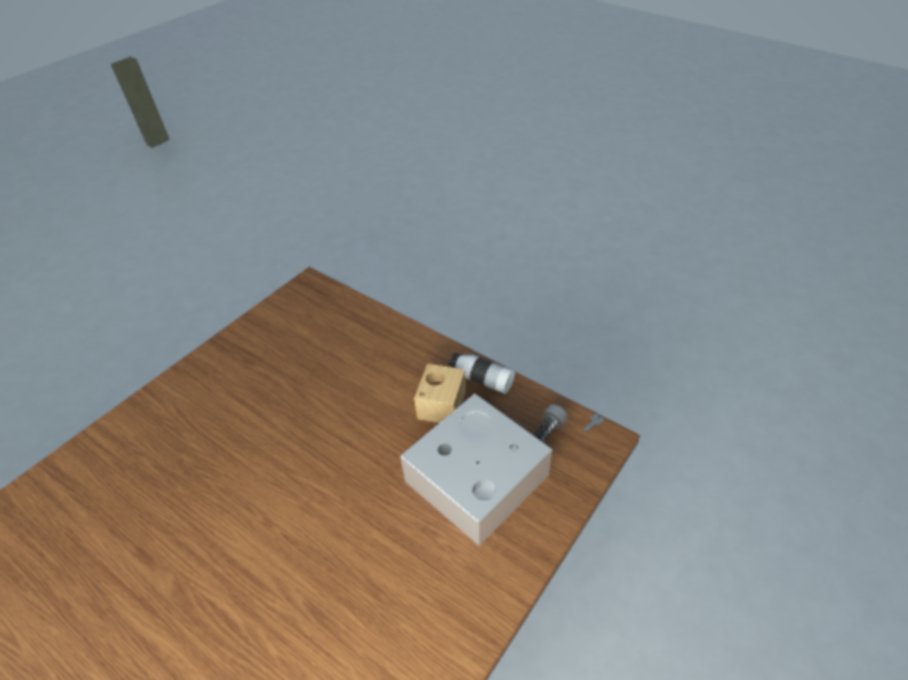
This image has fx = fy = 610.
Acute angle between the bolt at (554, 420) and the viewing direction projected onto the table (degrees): 40
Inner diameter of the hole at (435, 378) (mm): 33
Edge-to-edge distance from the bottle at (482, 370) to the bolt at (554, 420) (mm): 81
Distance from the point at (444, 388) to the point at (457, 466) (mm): 161
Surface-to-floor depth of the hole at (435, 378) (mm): 28
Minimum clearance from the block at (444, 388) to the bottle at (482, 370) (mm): 16
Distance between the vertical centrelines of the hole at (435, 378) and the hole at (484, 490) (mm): 235
